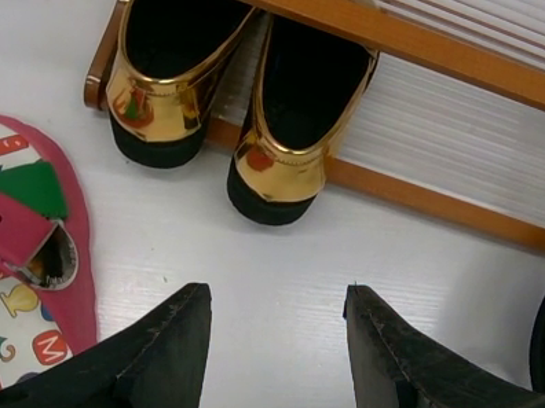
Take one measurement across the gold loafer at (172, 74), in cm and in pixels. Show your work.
True size ≈ 6.6 cm
Opposite edges: (118, 52), (214, 92)
Size in pixels = √((214 − 118)² + (92 − 52)²) = 104 px
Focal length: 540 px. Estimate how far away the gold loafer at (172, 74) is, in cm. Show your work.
Depth = focal length × true size ÷ size in pixels = 540 × 6.6 ÷ 104 = 34.3 cm
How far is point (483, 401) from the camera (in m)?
0.068
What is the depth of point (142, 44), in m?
0.335
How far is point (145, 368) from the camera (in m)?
0.090
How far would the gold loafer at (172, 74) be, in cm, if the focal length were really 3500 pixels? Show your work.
Depth = focal length × true size ÷ size in pixels = 3500 × 6.6 ÷ 104 = 222.1 cm
